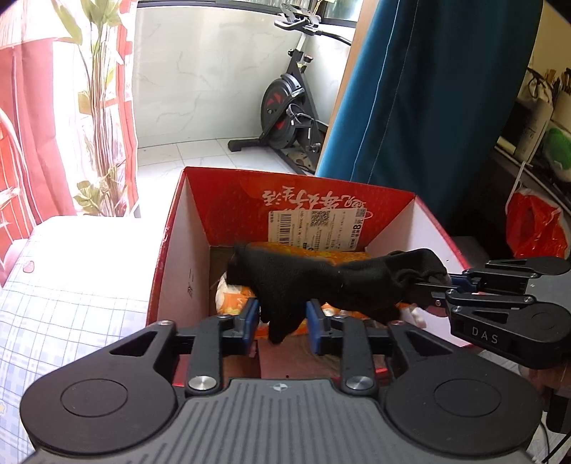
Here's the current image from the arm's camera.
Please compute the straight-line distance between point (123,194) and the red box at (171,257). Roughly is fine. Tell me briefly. approx 68 centimeters
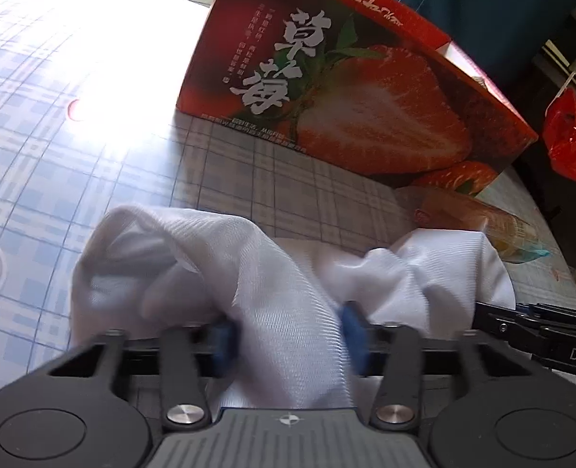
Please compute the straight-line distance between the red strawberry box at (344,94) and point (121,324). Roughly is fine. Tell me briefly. approx 21 centimeters
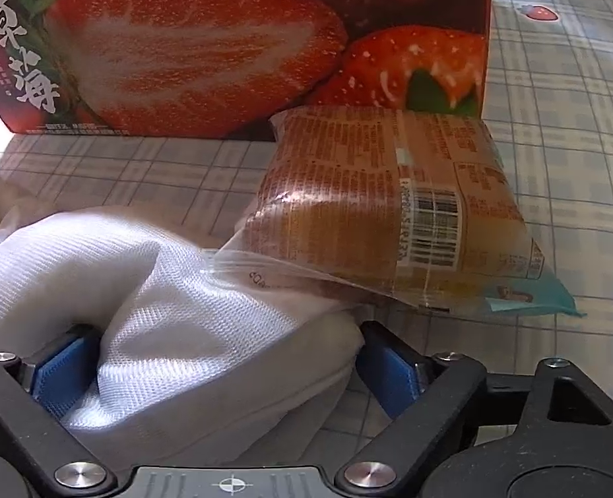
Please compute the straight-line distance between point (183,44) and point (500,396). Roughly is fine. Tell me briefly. approx 20 centimeters
